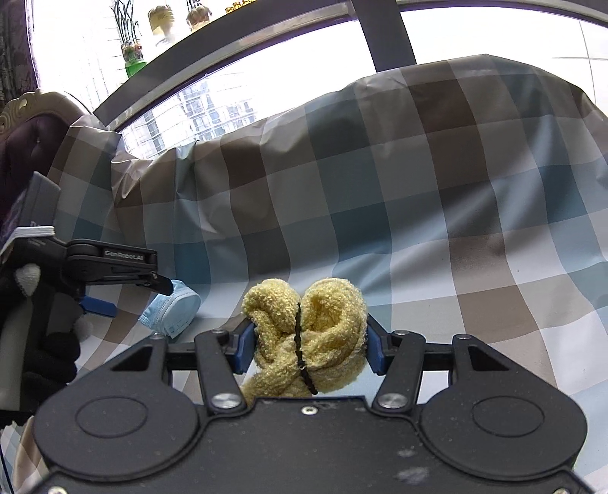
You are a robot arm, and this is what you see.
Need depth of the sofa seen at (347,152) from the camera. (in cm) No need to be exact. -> ~30 cm.
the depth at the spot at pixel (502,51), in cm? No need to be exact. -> ~33 cm.
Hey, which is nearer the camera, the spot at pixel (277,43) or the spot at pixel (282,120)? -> The spot at pixel (282,120).
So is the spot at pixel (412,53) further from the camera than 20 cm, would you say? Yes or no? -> Yes.
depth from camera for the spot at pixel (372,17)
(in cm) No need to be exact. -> ~32 cm.
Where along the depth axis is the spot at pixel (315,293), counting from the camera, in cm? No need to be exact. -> ~13 cm.
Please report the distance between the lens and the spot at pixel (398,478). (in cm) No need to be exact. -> ~3 cm.
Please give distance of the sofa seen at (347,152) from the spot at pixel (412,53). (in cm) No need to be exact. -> ~23 cm.
